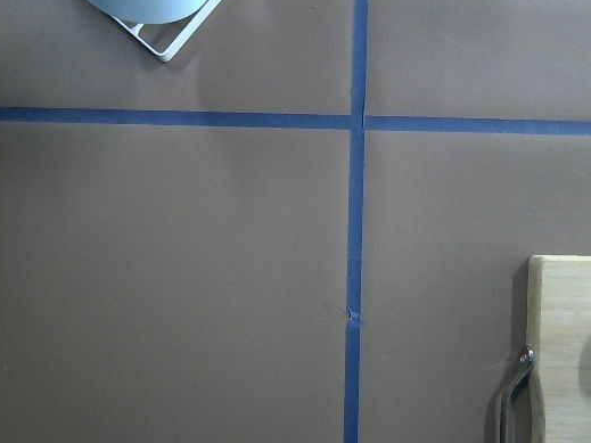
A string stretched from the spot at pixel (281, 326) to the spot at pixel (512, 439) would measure 18 cm.
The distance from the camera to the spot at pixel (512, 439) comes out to 36 cm.
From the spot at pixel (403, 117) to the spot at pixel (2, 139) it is 27 cm.
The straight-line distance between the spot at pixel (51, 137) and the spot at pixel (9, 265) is 9 cm.
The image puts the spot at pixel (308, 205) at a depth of 36 cm.
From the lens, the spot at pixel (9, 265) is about 35 cm away.
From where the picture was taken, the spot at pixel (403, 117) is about 37 cm away.
